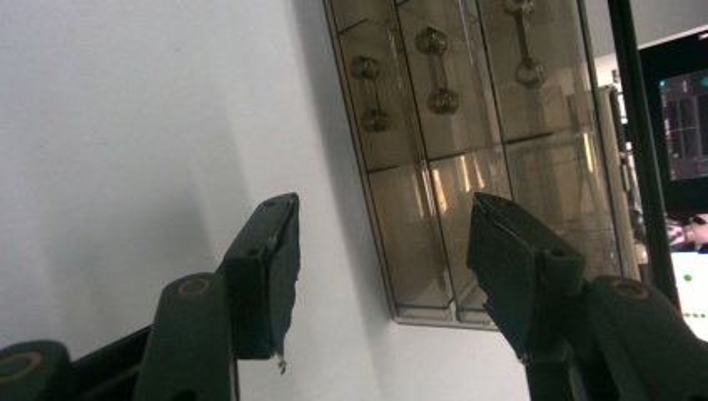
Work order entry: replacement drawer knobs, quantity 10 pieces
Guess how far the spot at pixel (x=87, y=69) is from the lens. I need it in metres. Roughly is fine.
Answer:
0.10
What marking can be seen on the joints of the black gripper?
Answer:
The joints have brownish ring-shaped circles on them.
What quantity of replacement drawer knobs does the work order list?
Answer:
The work order lists 10 pieces.
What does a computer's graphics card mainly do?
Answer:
Renders images for display
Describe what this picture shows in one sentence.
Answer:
A dark two-fingered gripper is open in front of a transparent, brownish set of compartments with round-ended handles on a white surface, with screens partly visible at the right.
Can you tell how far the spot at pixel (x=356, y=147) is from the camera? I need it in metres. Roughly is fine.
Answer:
0.19
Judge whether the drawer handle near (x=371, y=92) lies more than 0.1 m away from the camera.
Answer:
yes
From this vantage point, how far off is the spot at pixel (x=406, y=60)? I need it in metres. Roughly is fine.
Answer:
0.16
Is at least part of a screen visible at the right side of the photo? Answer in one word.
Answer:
Yes
